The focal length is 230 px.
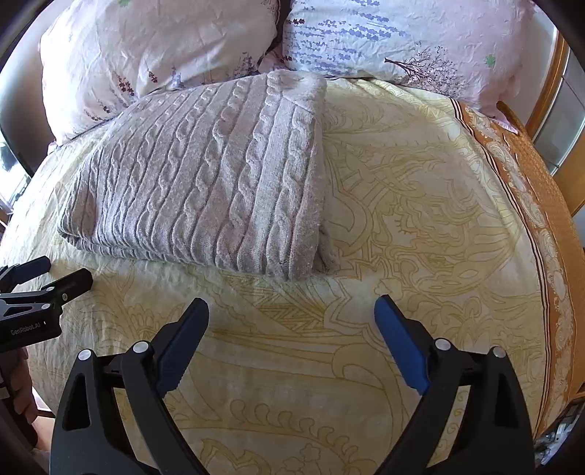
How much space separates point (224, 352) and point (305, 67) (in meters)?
0.341

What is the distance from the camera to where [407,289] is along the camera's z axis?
0.386ft

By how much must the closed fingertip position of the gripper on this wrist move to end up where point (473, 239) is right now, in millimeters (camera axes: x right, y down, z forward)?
(139, -34, 3)

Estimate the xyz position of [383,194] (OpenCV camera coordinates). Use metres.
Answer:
(0.067, -0.031, 0.154)

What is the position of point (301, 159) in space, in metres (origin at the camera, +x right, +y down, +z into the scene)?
(0.005, -0.039, 0.109)

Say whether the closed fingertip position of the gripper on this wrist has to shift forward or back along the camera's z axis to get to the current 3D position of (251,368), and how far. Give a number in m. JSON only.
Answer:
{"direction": "back", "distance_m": 0.029}

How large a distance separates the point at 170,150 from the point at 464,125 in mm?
347

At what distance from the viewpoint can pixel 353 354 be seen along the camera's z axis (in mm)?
102

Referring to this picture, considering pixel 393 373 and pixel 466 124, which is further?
pixel 466 124

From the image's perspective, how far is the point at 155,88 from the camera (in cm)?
24.1

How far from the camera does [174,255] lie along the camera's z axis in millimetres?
105

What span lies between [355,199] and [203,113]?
0.124m

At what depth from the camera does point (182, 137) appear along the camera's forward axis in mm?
124

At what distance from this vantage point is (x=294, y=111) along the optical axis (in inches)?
4.80

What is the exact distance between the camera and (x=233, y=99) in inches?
5.60

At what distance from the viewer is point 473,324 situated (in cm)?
10.2

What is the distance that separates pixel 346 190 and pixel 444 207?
8.3cm

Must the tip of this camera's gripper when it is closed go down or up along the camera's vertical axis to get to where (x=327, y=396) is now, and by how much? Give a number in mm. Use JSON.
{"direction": "down", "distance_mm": 43}

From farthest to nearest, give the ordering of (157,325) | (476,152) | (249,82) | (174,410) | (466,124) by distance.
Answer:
(466,124) → (476,152) → (249,82) → (157,325) → (174,410)

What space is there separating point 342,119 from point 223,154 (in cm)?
14.3

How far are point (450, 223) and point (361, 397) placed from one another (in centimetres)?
13.5

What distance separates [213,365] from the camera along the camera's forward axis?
100 millimetres

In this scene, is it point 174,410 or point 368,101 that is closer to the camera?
point 174,410

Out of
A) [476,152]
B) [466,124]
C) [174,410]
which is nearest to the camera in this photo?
[174,410]

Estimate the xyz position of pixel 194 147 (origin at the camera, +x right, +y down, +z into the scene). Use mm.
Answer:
(-61, -56, 122)

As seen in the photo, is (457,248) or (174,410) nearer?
(174,410)

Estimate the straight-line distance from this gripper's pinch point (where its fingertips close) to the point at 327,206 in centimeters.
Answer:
6.4
